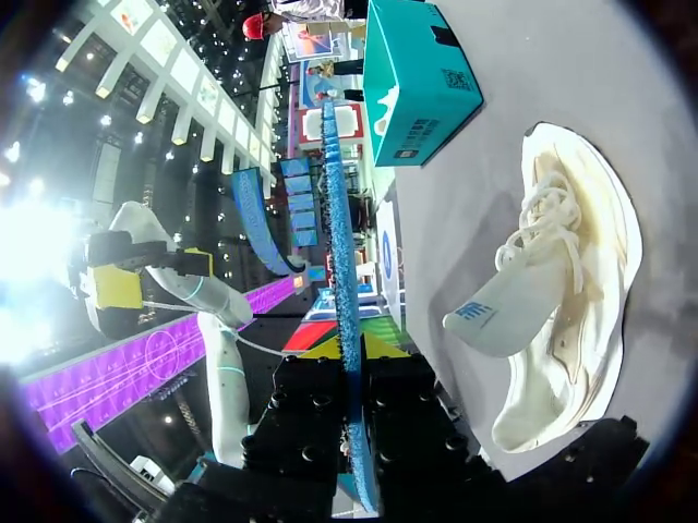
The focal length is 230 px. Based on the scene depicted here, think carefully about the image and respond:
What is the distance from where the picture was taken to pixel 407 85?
256mm

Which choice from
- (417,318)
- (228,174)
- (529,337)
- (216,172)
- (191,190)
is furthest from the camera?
(228,174)

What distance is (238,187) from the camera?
6.878 m

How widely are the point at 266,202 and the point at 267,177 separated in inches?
42.30

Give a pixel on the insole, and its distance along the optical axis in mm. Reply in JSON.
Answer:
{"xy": [347, 316], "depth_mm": 91}

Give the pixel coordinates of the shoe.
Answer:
[573, 328]

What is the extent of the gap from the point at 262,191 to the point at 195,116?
11.197 ft

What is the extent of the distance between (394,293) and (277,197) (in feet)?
16.394

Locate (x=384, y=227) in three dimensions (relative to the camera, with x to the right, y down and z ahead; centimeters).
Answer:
(73.3, -55.0, 543.5)

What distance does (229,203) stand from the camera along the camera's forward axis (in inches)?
271.23

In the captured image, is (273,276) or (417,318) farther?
(273,276)

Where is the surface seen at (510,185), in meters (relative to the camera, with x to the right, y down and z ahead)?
(0.215, -0.088, 0.254)

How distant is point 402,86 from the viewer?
0.256 m

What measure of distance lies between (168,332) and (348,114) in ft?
26.604

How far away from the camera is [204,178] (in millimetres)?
5557

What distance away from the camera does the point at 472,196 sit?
0.367 meters

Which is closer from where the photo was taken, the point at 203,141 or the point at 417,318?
the point at 417,318

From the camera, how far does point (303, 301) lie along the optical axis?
25.659 feet

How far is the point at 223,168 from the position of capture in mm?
6349
